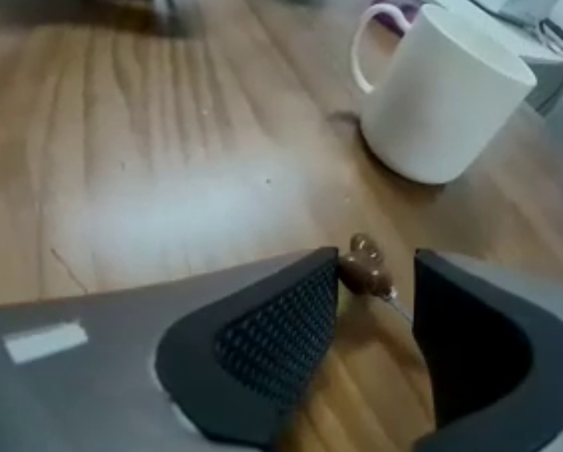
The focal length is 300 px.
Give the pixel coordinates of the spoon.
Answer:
(367, 263)

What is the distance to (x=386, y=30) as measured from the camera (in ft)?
1.00

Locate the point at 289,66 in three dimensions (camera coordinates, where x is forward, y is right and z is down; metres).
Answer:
(0.210, 0.001, -0.118)

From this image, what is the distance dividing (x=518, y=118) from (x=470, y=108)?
26.4cm

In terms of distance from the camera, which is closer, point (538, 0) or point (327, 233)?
point (327, 233)

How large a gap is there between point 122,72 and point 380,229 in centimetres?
17.5

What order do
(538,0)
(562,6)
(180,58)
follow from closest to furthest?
(180,58), (538,0), (562,6)

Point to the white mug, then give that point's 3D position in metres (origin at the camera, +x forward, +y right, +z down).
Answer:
[440,96], at (0.123, 0.077, -0.061)

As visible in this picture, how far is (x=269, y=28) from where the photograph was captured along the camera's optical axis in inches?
9.10

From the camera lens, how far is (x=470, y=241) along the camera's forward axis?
0.16m

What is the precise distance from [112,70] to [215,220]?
0.11m

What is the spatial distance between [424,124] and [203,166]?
4.55 inches

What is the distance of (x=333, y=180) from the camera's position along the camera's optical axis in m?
0.17

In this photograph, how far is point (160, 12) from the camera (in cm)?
20.4

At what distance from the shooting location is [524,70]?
4.82 inches

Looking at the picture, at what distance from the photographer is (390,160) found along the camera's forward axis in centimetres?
16.9

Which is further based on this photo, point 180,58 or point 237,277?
point 180,58

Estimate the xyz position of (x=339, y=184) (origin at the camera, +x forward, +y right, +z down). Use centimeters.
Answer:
(16.6, 3.1, -2.2)

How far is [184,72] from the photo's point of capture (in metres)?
0.18
